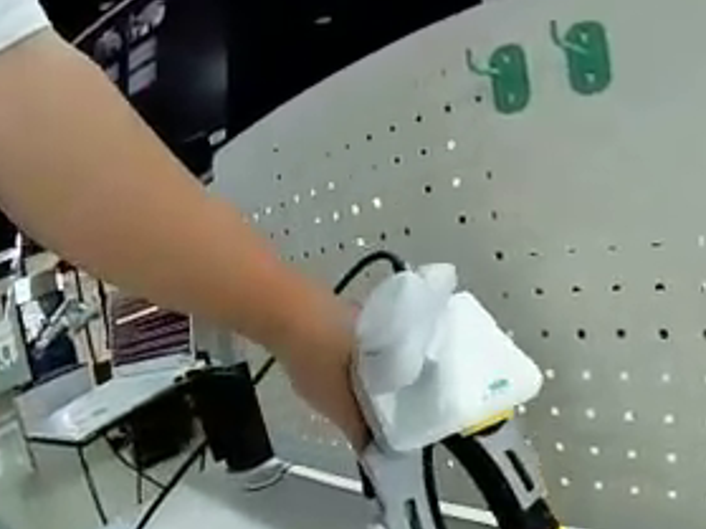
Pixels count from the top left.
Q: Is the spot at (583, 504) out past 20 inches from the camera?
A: nope
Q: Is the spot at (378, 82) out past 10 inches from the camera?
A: yep
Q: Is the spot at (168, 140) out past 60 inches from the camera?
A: nope
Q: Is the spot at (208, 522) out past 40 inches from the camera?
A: nope
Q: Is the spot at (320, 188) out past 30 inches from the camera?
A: nope
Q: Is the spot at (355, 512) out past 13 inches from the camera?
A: yep
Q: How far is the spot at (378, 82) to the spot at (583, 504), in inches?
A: ~13.4 inches
